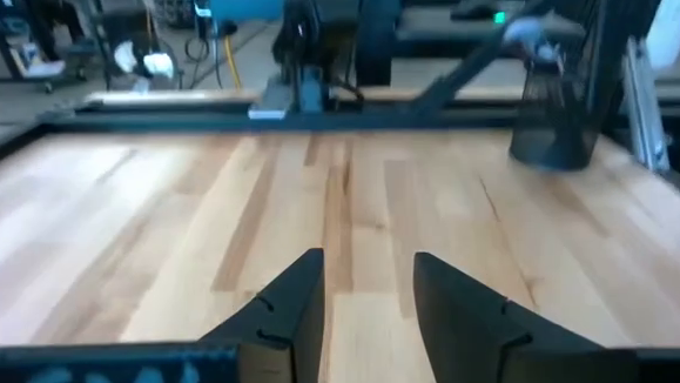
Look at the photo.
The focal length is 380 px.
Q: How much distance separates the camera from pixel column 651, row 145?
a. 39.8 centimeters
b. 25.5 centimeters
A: a. 39.8 centimeters
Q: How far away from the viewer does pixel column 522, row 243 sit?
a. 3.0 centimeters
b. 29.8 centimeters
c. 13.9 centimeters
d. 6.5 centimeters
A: b. 29.8 centimeters
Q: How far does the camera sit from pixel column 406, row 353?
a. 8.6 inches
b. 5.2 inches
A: a. 8.6 inches
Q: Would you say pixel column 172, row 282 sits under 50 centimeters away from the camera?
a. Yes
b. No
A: a. Yes
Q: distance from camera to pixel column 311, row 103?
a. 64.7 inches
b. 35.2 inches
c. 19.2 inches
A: c. 19.2 inches
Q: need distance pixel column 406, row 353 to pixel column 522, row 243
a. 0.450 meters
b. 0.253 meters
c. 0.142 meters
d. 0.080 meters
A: c. 0.142 meters
